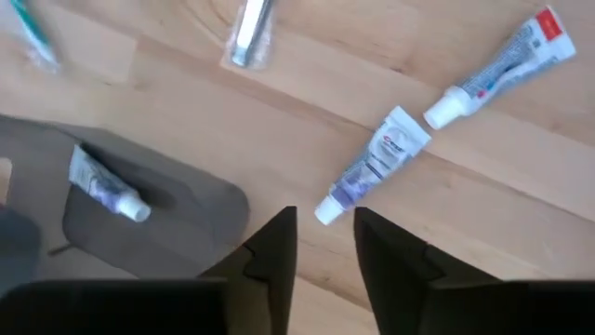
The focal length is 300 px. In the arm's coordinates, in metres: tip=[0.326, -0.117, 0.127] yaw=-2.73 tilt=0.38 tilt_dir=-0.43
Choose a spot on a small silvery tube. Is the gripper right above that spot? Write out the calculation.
Small silvery tube: at (251, 27)
Spot straight below the gripper: (354, 186)
Gap right in the picture ≈ -0.080 m
Gap up in the picture ≈ 0.121 m
Picture right, in the arm's axes = (cos(yaw), sin(yaw)) = (cos(-2.73), sin(-2.73)) = (-0.916, -0.400)
Picture up, in the arm's axes = (-sin(yaw), cos(yaw)) = (0.400, -0.916)
Move = gap right * picture right + gap up * picture up = -0.080 * (-0.916, -0.400) + 0.121 * (0.400, -0.916) = (0.122, -0.079) m
Goal = tip + move = (0.326, -0.117) + (0.122, -0.079) = (0.448, -0.196) m
Distance to move = sqrt(0.122^2 + (-0.079)^2) = 0.145 m
Lined up (within 0.02 m)? 0.145 >= 0.02, so no
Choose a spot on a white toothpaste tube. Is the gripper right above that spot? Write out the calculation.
White toothpaste tube: at (374, 163)
Spot straight below the gripper: (354, 186)
Gap right in the picture ≈ 0.014 m
Gap up in the picture ≈ 0.017 m
Picture right, in the arm's axes = (cos(yaw), sin(yaw)) = (cos(-2.73), sin(-2.73)) = (-0.916, -0.400)
Picture up, in the arm's axes = (-sin(yaw), cos(yaw)) = (0.400, -0.916)
Move = gap right * picture right + gap up * picture up = 0.014 * (-0.916, -0.400) + 0.017 * (0.400, -0.916) = (-0.006, -0.021) m
Goal = tip + move = (0.326, -0.117) + (-0.006, -0.021) = (0.320, -0.138) m
Distance to move = sqrt((-0.006)^2 + (-0.021)^2) = 0.022 m
Lined up (within 0.02 m)? 0.022 >= 0.02, so no
